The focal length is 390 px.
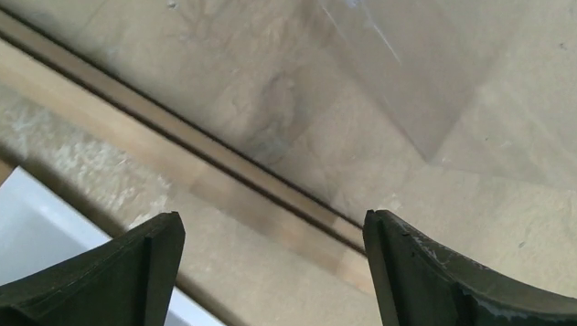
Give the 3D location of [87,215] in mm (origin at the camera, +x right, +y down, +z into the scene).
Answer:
(-92, 24, 182)

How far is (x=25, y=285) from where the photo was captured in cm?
8.0

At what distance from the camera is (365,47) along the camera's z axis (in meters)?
0.16

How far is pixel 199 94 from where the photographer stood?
16.6 centimetres

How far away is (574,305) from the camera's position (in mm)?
63

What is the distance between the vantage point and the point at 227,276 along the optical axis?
0.19 metres

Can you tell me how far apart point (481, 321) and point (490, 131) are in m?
0.13

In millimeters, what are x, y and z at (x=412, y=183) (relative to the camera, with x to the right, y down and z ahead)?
(57, 9, 178)

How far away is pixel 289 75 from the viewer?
16.3 cm

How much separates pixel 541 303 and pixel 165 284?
0.351 feet

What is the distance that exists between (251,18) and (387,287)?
113mm

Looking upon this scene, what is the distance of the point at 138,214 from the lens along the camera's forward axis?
0.18 metres

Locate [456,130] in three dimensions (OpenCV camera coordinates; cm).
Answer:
(7.4, -1.5, 17.1)

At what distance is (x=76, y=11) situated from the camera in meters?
0.16

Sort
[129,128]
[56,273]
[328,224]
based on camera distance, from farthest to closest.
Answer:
[328,224], [129,128], [56,273]

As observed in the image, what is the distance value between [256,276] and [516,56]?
152 millimetres

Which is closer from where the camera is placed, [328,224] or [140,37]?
[140,37]

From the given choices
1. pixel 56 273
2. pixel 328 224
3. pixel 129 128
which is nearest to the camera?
pixel 56 273

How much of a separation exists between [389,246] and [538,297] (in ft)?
0.20

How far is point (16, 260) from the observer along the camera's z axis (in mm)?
185

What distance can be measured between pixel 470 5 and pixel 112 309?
16.4cm

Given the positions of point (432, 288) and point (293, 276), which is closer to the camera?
point (432, 288)
